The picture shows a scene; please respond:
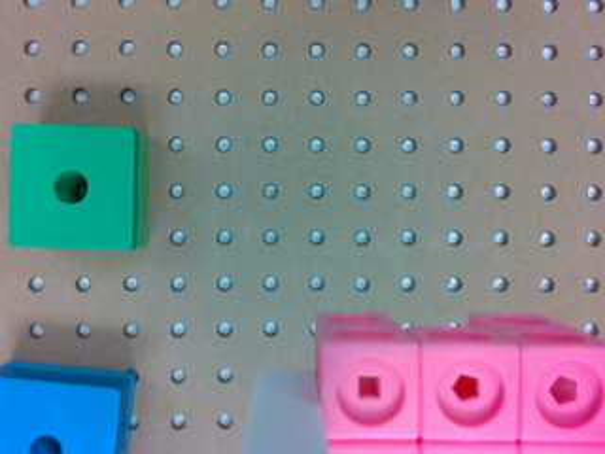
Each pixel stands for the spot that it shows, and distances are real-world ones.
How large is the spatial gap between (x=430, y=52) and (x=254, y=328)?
17.9cm

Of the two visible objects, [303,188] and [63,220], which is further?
[303,188]

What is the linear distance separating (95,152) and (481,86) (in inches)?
8.10

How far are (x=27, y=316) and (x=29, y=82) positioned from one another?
127 mm

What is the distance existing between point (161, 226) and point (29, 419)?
0.117m

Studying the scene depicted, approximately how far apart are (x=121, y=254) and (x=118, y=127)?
7.2cm

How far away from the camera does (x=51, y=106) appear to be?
1.034 feet

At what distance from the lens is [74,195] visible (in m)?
0.303

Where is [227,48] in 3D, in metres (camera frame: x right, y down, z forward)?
(-0.041, -0.097, 0.317)

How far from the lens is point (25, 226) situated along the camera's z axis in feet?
0.941

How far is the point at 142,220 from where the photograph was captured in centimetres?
30.6

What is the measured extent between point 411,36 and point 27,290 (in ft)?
0.821

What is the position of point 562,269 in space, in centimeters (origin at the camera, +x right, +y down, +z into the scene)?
(14.3, 2.4, 32.3)

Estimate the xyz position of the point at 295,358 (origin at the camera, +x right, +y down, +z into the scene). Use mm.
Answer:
(-4, 74, 322)

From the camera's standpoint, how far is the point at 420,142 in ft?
1.047

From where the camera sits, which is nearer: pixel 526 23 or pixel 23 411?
pixel 23 411

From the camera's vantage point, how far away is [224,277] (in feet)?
1.049

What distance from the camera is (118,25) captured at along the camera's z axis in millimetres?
314

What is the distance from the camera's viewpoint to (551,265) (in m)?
0.323

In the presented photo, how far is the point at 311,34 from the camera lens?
31.6cm

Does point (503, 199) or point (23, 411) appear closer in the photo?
point (23, 411)
